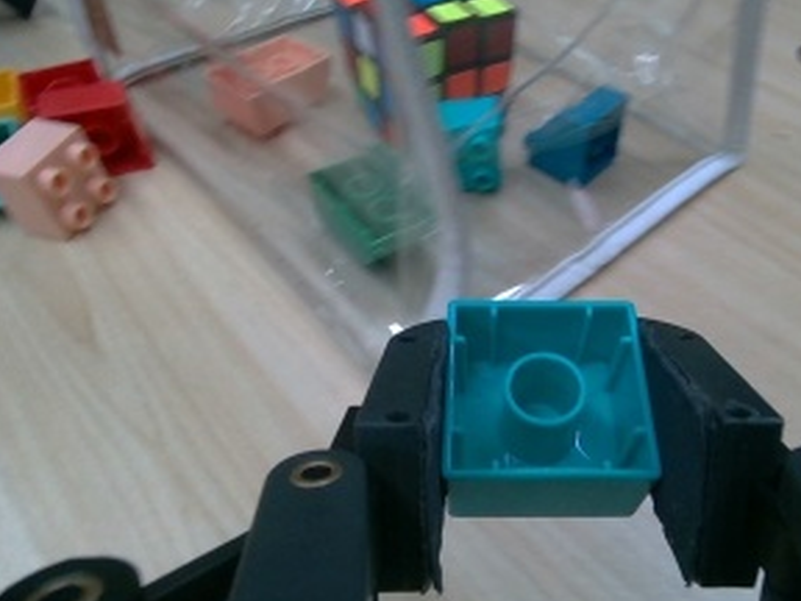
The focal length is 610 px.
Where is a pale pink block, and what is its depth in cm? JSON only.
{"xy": [43, 173], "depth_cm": 21.5}
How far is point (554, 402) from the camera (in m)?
0.102
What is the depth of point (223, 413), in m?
0.191
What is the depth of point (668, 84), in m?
0.323
